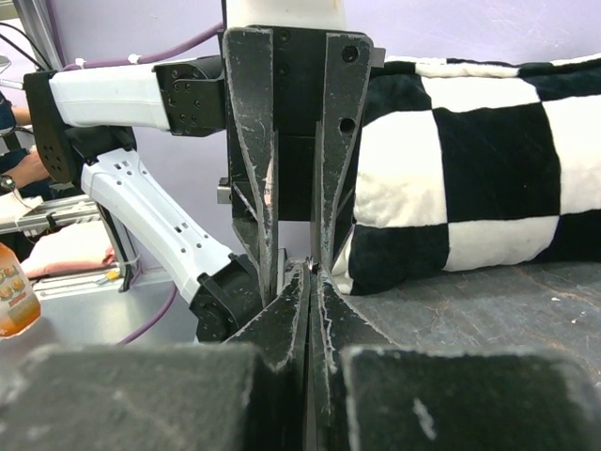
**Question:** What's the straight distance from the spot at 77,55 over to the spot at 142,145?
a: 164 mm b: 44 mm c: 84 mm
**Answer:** a

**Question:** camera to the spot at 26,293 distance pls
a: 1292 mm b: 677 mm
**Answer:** b

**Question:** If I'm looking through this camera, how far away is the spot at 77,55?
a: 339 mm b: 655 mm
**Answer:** b

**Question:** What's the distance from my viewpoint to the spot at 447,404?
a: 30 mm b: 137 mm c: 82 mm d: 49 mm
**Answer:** a

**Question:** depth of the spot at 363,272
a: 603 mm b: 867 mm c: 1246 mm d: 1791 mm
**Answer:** a

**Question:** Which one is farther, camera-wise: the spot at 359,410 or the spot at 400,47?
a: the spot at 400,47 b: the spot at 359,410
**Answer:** a

